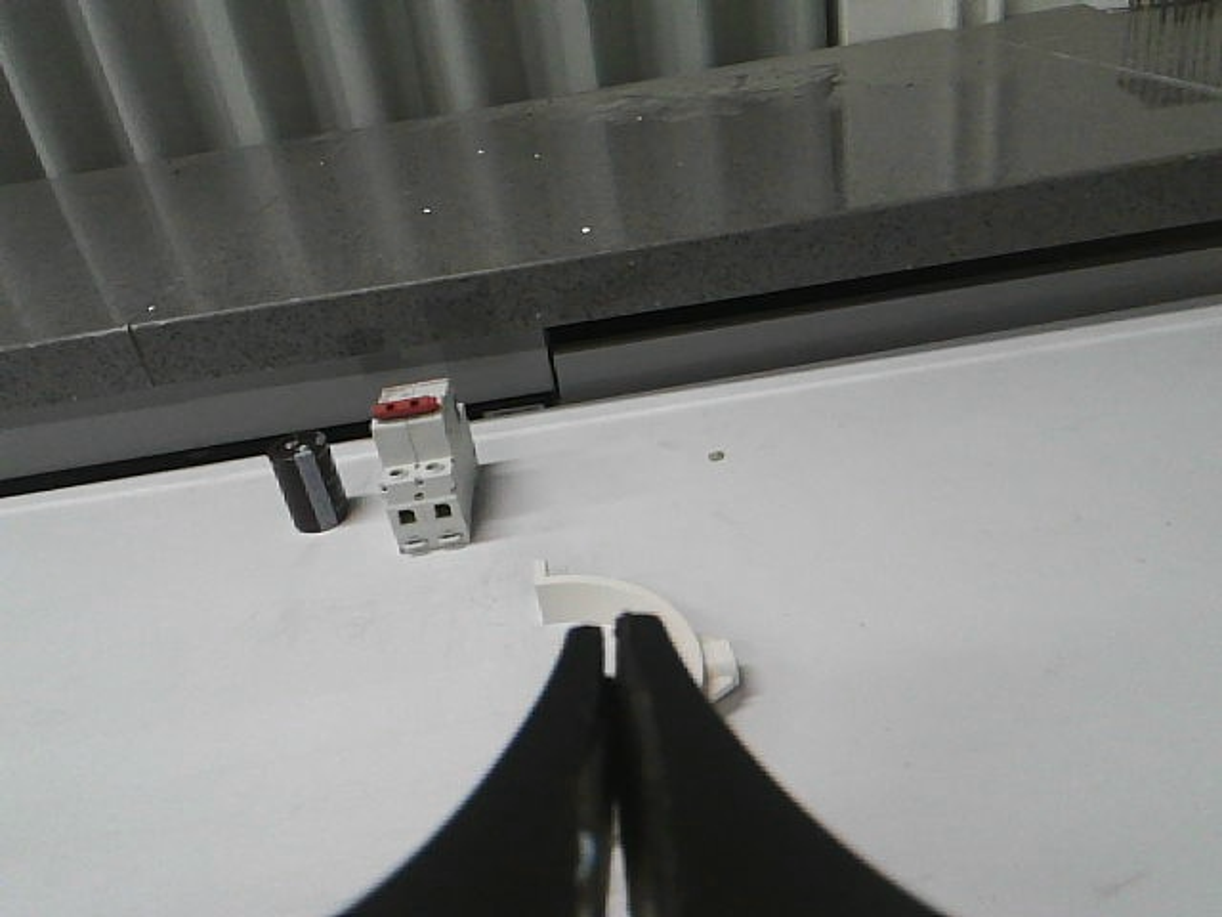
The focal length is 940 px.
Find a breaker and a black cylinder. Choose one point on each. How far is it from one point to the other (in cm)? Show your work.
Breaker: at (422, 430), depth ≈ 44.8 cm
Black cylinder: at (302, 463), depth ≈ 47.6 cm
Gap across the image ≈ 6.8 cm
Depth gap = 47.6 - 44.8 = 2.8 cm
Straight-line distance = √(gap across the image² + depth gap²) = √(6.8² + 2.8²) = 7.4 cm
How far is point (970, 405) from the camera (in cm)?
50.8
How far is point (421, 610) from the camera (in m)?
0.425
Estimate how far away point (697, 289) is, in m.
0.543
